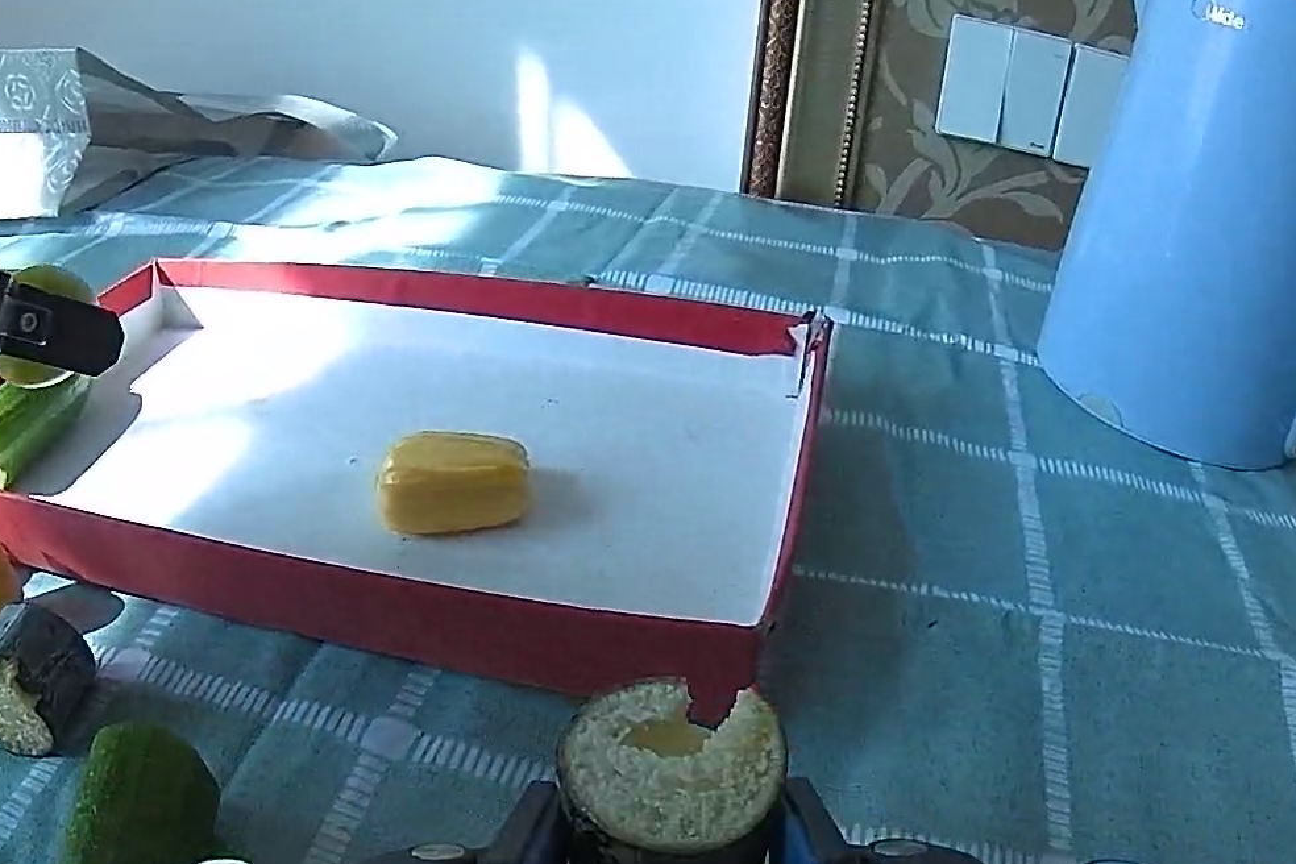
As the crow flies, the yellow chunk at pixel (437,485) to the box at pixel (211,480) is 4 in.
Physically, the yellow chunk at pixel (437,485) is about 2 in in length.
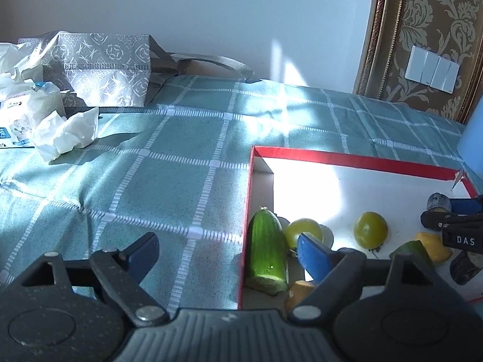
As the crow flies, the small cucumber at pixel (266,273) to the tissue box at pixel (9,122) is 16 in.
